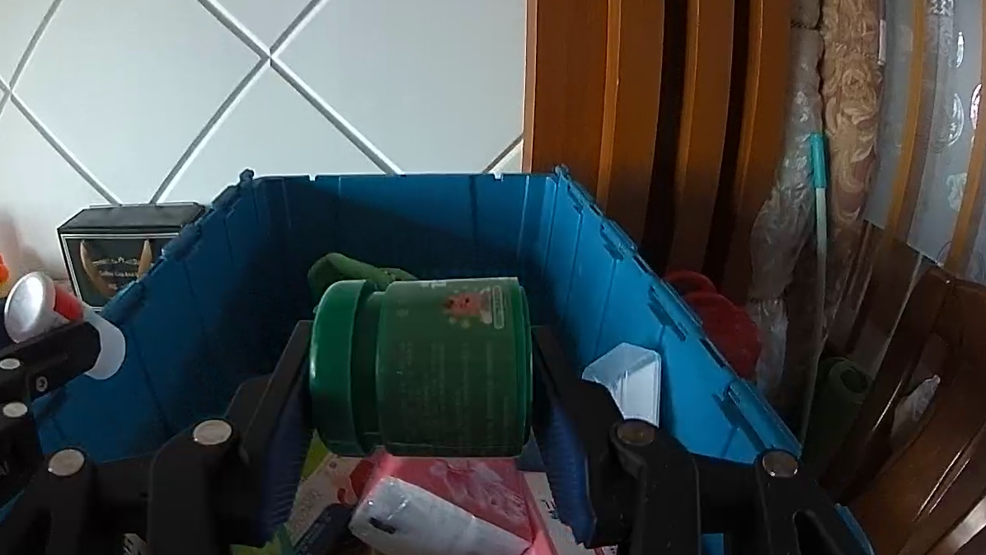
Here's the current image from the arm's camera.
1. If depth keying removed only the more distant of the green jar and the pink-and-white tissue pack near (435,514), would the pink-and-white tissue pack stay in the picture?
No
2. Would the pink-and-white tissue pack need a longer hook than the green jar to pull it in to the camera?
Yes
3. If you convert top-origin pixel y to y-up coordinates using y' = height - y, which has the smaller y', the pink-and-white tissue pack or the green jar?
The pink-and-white tissue pack
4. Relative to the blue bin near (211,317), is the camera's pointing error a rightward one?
Yes
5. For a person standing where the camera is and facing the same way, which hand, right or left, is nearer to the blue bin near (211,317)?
Left
